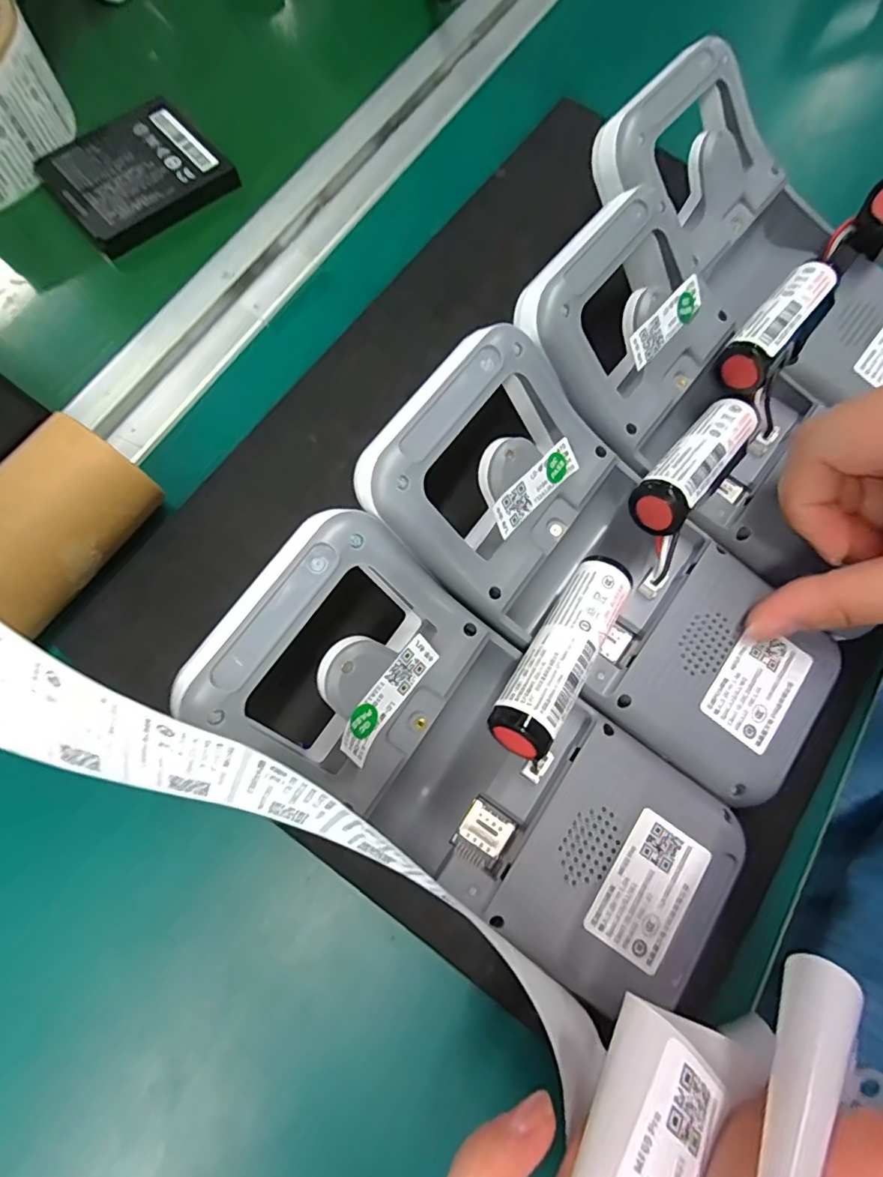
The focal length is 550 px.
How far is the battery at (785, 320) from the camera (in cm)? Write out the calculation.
Edges: (835, 271), (725, 389)
Actual size ≈ 5.8 cm
Apparent size = √((835 - 725)² + (389 - 271)²) = 161 px
Depth = focal length · actual size / apparent size = 550 · 5.8 / 161 = 19.8 cm
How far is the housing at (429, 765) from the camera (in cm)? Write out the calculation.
Edges: (243, 594), (715, 925)
Actual size ≈ 17.4 cm
Apparent size = √((715 - 243)² + (925 - 594)²) = 576 px
Depth = focal length · actual size / apparent size = 550 · 17.4 / 576 = 16.6 cm
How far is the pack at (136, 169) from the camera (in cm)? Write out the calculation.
Edges: (67, 215), (202, 136)
Actual size ≈ 7.5 cm
Apparent size = √((202 - 67)² + (215 - 136)²) = 156 px
Depth = focal length · actual size / apparent size = 550 · 7.5 / 156 = 26.4 cm
